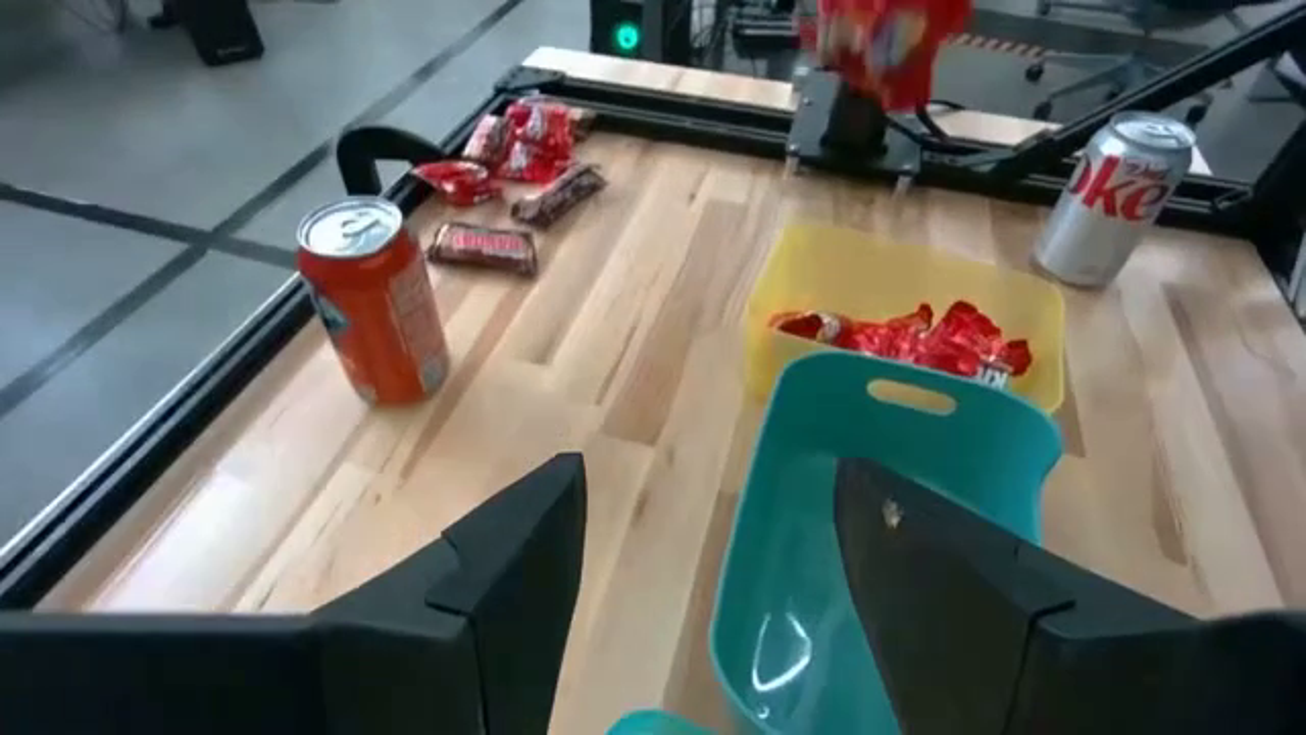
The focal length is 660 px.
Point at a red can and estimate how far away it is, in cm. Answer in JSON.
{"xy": [360, 254], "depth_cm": 34.6}
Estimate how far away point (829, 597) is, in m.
0.35
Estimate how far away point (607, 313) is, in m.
0.50
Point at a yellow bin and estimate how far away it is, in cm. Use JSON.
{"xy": [841, 272], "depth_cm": 48.7}
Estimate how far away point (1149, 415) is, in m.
0.45
